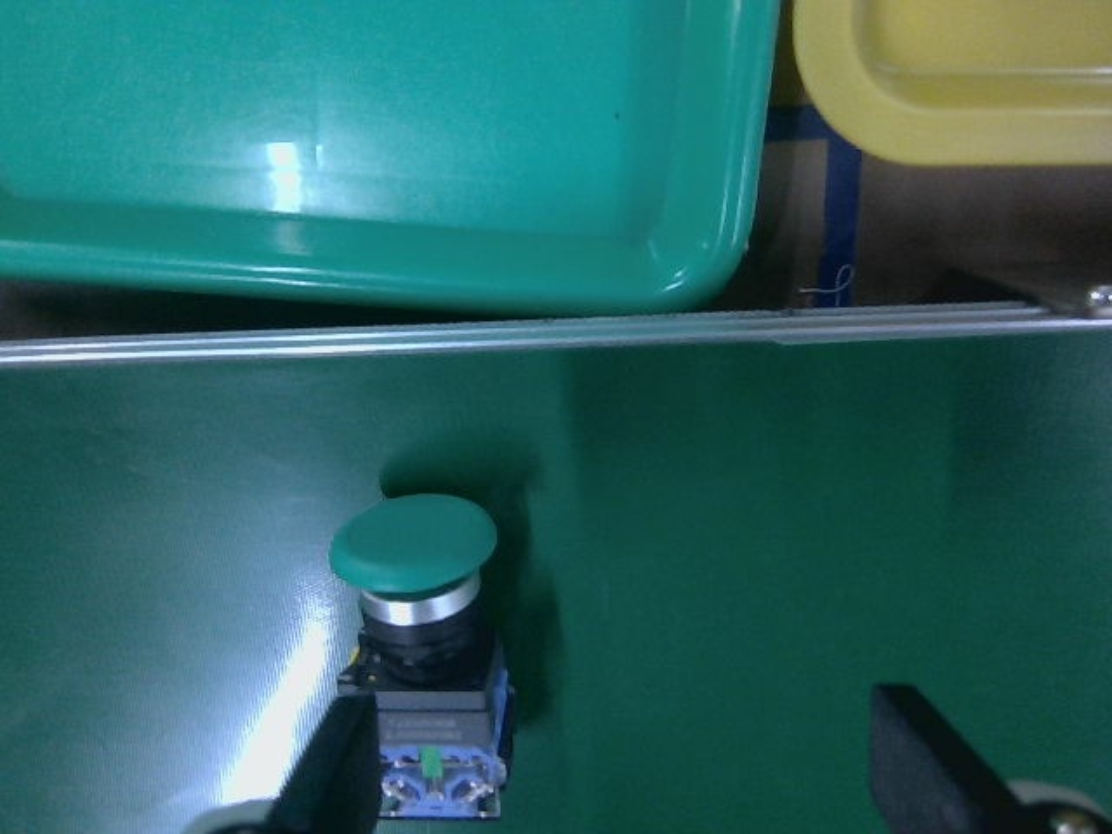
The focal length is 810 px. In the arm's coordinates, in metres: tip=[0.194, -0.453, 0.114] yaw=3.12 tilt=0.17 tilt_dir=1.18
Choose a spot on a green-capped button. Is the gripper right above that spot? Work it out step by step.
Green-capped button: at (414, 542)
Where the gripper would land: (617, 594)
Error right in the image ≈ -0.046 m
Error up in the image ≈ 0.022 m
Image right, in the arm's axes = (cos(yaw), sin(yaw)) = (cos(3.12), sin(3.12)) = (-1.000, 0.022)
Image up, in the arm's axes = (-sin(yaw), cos(yaw)) = (-0.022, -1.000)
Move = error right × image right + error up × image up = -0.046 × (-1.000, 0.022) + 0.022 × (-0.022, -1.000) = (0.046, -0.023) m
New position = tip + move = (0.194, -0.453) + (0.046, -0.023) = (0.240, -0.476) m
Length of the move = √(0.046² + (-0.023)²) = 0.051 m
Lined up (within 0.02 m)? 0.051 ≥ 0.02, so no
